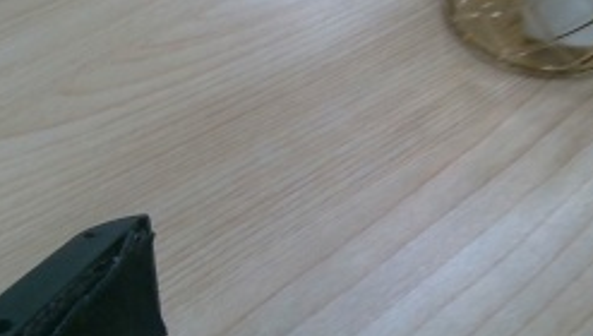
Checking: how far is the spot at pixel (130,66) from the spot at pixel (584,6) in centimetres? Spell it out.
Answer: Fourteen centimetres
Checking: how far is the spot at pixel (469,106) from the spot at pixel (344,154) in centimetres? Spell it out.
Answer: Four centimetres
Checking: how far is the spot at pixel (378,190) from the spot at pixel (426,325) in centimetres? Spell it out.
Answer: Four centimetres
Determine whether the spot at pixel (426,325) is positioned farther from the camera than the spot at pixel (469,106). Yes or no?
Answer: No
